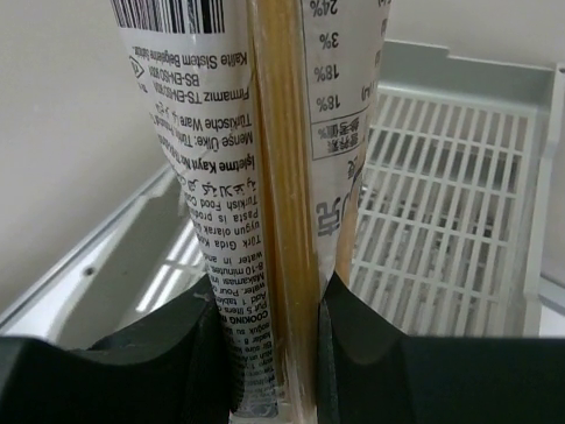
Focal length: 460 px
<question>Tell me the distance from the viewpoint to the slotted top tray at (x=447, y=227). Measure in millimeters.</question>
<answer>Close to 299 mm.</answer>
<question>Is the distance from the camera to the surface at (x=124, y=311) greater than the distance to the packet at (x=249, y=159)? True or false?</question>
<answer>True.</answer>
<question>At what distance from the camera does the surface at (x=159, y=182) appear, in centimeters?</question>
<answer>Roughly 69.0 cm.</answer>
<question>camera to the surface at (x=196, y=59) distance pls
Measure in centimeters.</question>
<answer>7.0 cm from the camera.</answer>
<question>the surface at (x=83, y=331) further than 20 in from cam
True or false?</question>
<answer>False.</answer>
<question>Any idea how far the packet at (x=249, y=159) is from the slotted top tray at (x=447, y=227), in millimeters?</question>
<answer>It's about 247 mm.</answer>
